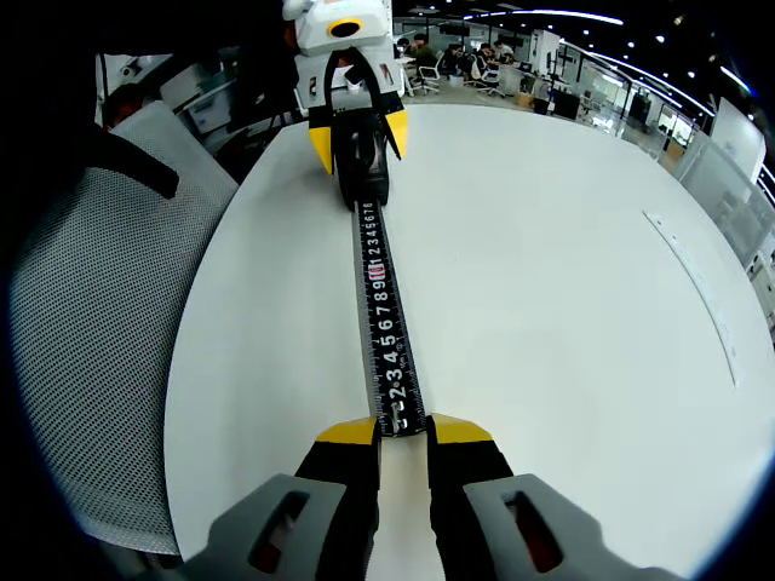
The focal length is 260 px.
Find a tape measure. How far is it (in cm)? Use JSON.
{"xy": [391, 372], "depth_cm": 12.8}
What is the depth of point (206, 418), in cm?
12.4
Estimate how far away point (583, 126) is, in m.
0.50
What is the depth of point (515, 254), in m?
0.19
